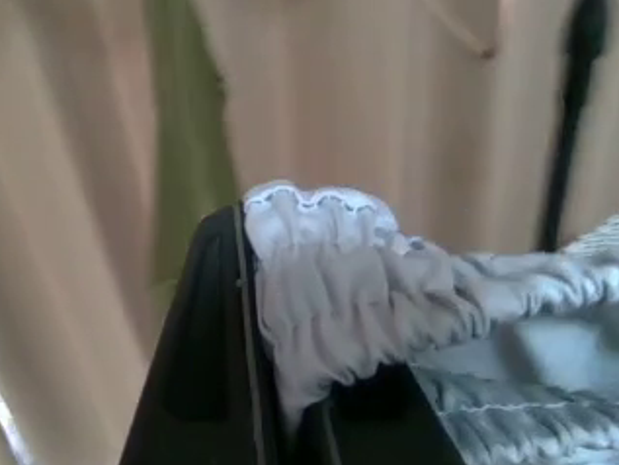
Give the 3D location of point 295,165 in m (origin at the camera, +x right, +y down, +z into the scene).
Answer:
(-0.018, -0.079, 0.753)

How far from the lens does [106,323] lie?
758mm

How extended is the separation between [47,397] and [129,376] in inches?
4.30

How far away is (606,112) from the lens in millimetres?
897

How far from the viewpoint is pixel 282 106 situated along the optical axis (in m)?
0.70

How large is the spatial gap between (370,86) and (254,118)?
137 millimetres

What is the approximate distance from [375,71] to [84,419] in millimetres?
580

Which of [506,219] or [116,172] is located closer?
[116,172]

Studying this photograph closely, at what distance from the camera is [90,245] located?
2.279 ft

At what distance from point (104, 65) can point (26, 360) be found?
37.2cm

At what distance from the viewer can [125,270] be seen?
0.72m

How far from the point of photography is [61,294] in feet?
2.32

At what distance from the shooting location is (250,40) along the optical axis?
655 millimetres

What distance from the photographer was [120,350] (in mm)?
789

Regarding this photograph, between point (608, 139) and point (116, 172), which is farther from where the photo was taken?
point (608, 139)

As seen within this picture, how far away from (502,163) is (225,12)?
16.80 inches

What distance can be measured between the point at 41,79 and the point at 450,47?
0.45m

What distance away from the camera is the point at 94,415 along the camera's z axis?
2.719 ft

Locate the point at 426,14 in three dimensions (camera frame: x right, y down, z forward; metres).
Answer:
(0.123, -0.236, 0.723)

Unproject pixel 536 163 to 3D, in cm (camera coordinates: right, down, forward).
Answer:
(29.3, -9.1, 89.5)
